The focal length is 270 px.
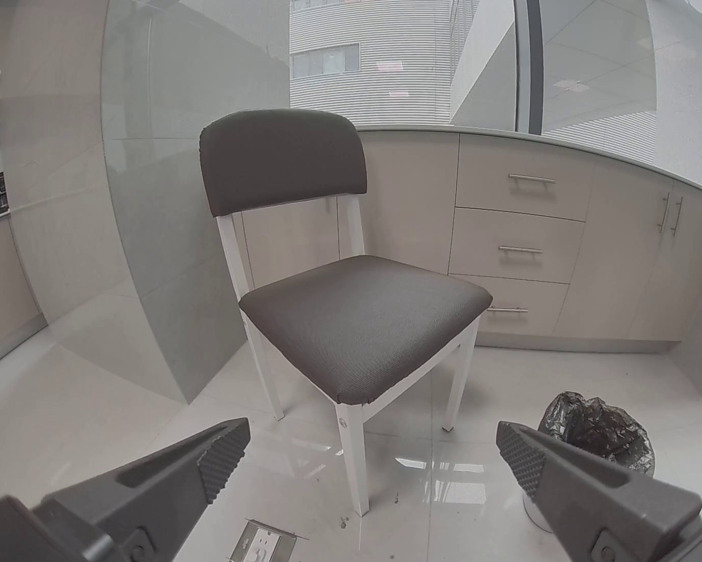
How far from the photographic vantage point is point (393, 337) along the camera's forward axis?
35.5 centimetres

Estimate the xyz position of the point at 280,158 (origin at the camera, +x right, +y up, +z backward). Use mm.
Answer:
(-143, 248, -504)

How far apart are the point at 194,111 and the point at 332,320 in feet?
2.528

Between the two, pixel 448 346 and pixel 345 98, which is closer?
pixel 448 346

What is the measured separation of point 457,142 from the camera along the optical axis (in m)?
0.686

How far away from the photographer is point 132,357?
718mm

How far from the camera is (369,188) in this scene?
0.805m

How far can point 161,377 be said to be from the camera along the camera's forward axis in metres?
0.712

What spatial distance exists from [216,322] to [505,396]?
3.398 feet

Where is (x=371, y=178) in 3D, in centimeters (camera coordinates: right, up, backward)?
(6.0, 31.7, -79.1)

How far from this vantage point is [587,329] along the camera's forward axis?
0.791 metres

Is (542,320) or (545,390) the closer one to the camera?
(545,390)

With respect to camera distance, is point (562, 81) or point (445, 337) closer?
point (445, 337)

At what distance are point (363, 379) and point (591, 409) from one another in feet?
1.748

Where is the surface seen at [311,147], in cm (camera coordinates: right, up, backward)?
(-8.8, 29.0, -54.4)

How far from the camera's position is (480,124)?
104.1 centimetres

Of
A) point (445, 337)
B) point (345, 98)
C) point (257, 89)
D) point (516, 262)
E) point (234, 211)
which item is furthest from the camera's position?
point (345, 98)

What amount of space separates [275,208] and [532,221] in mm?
852

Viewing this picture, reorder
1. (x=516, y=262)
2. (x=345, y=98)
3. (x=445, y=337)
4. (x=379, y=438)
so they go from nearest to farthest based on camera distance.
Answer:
(x=445, y=337), (x=379, y=438), (x=516, y=262), (x=345, y=98)

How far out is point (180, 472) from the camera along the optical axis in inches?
2.08

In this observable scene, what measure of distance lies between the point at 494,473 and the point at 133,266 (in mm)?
1046

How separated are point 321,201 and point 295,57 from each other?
967 mm

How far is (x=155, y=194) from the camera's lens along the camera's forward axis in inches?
23.46
